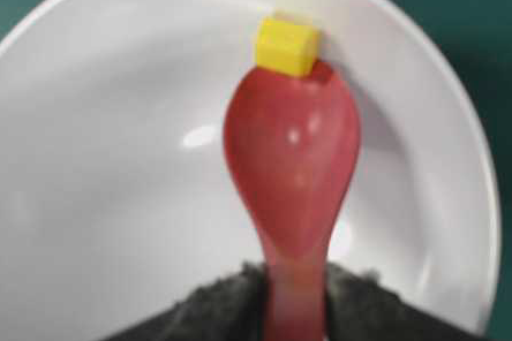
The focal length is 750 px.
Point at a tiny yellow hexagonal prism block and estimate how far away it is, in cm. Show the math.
Location: (287, 45)
Edges: (257, 39), (318, 53)
Size in pixels = √((318 - 257)² + (53 - 39)²) = 63 px
True size ≈ 1.6 cm
Depth = focal length · true size / size in pixels = 750 · 1.6 / 63 = 19.0 cm
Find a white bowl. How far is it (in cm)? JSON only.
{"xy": [82, 234], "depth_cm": 23.7}
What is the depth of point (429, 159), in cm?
20.8
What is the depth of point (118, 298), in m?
0.243
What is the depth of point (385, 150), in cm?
22.3
